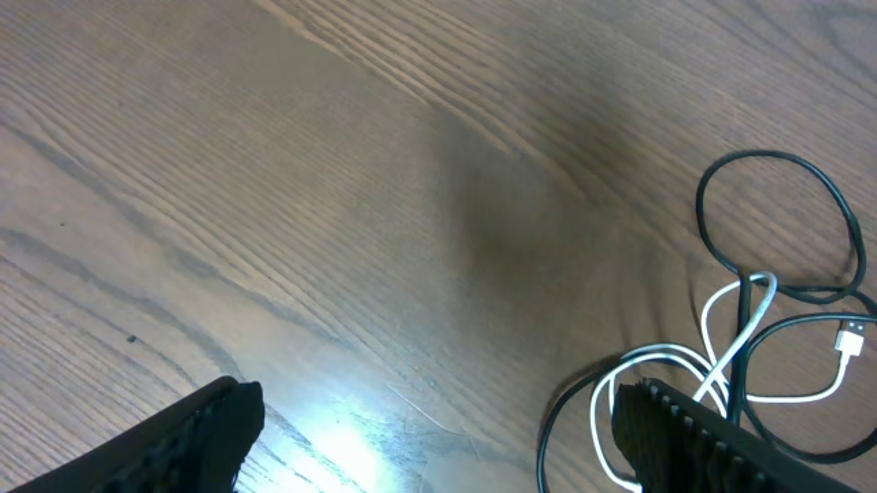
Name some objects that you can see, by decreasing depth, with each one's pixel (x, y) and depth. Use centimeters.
black cable: [818, 295], 31.7 cm
white USB cable: [848, 343], 30.9 cm
black cable: [595, 375], 30.4 cm
black cable: [736, 386], 30.3 cm

